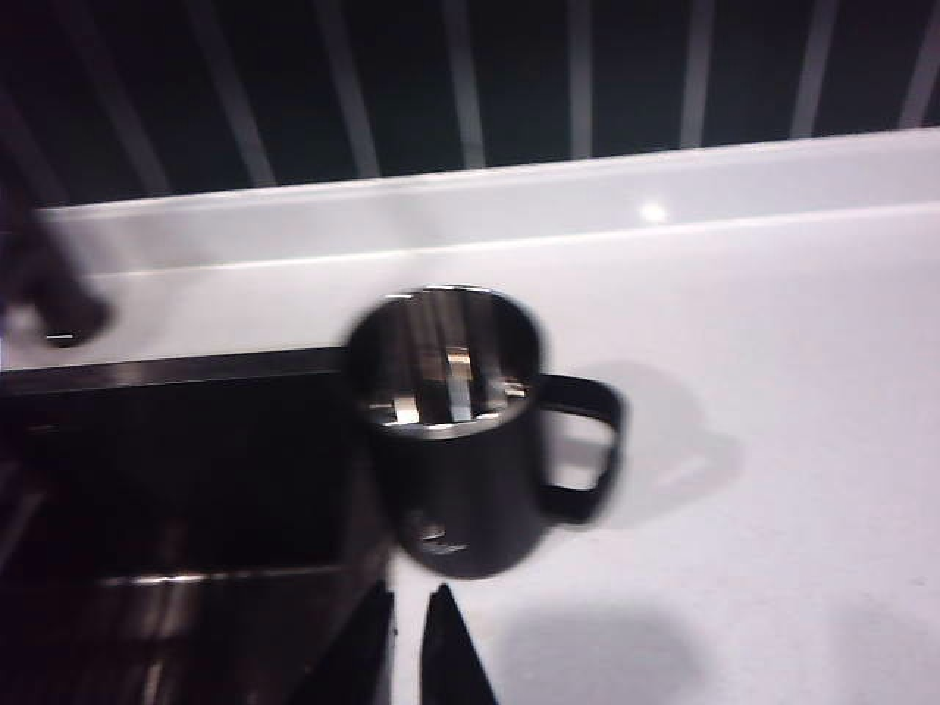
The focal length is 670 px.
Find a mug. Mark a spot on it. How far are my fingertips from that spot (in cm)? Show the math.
Where the fingertips would meet: pixel (416, 610), depth ≈ 9.6 cm
Mug: pixel (451, 392), depth ≈ 31.8 cm
Ahead = object depth - fingertip depth = 31.8 - 9.6 = 22.2 cm
Right of the fingertips ≈ -0.4 cm
Down from the fingertips ≈ -1.7 cm
Total distance = √(ahead² + right² + down²) = √(22.2² + (-0.4)² + (-1.7)²) = 22.3 cm
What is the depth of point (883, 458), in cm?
33.9
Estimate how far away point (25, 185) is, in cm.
41.2
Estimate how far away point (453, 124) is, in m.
0.462
